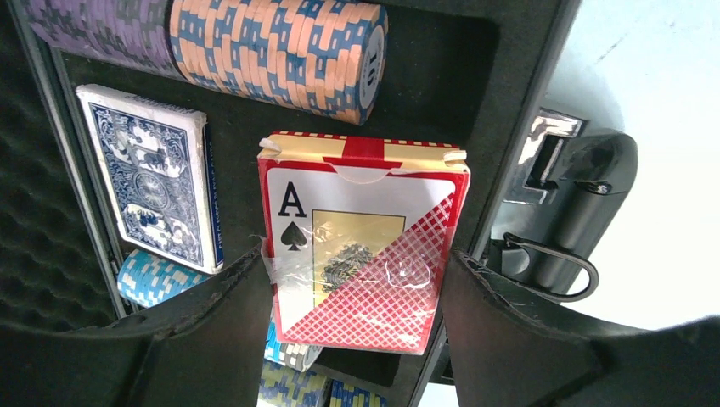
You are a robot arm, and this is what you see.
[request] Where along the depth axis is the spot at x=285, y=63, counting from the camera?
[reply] 11.5 centimetres.
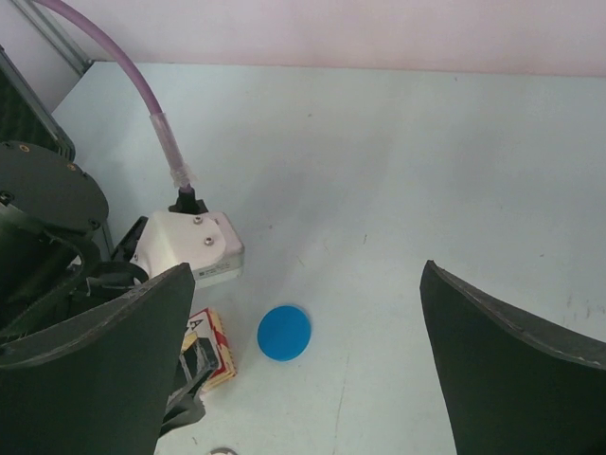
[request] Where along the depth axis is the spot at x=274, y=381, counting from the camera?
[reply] 35.3 centimetres.
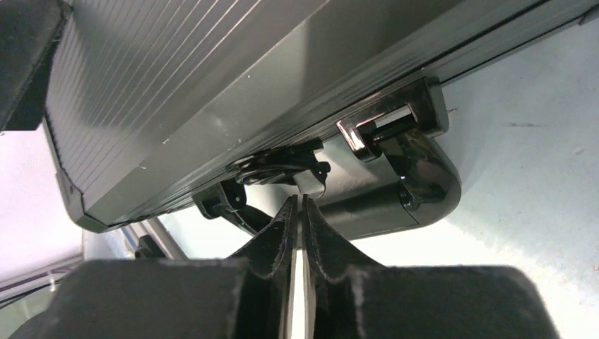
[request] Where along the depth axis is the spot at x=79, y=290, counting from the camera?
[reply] 3.3 centimetres.
